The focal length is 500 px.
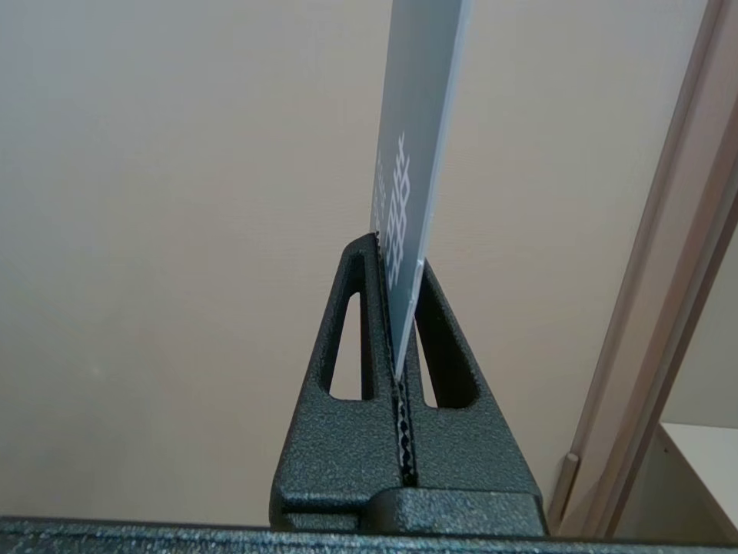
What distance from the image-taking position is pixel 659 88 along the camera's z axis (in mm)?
432

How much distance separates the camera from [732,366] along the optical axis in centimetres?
52.5

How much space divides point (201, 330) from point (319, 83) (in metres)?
0.302

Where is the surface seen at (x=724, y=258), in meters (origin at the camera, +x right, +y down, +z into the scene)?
(0.332, -0.017, 0.483)

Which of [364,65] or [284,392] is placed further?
[284,392]

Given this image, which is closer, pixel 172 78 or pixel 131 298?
pixel 172 78

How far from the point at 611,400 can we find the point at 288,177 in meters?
0.433

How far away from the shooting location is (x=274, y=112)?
45.2cm

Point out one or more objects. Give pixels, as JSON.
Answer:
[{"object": "sign", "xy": [415, 130]}]

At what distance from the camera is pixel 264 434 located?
0.619m

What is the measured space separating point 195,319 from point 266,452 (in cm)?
20.8

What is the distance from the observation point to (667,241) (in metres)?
0.490

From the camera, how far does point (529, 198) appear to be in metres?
0.480

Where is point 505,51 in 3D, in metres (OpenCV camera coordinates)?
(0.114, -0.191, 0.424)

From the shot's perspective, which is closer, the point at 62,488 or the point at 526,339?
the point at 526,339

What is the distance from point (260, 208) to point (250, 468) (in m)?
0.361

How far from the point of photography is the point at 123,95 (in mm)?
447

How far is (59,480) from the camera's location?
671 millimetres
